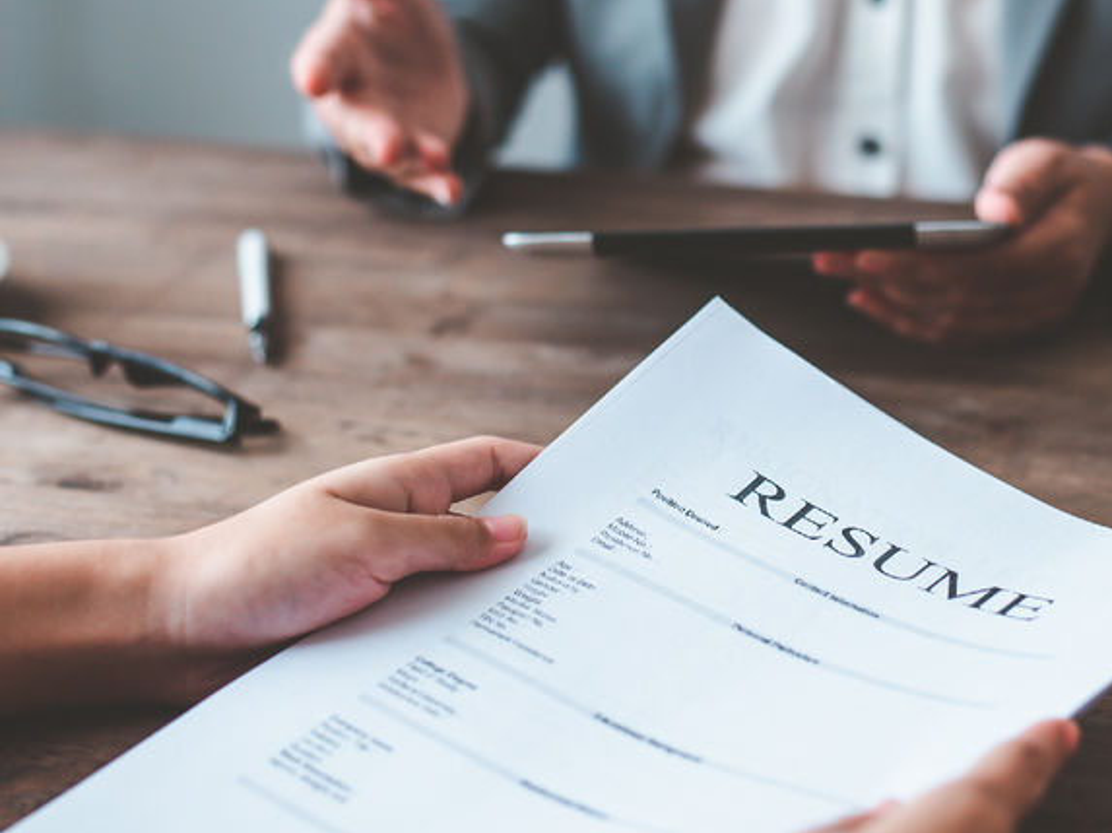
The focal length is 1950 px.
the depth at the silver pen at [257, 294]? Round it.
135 cm
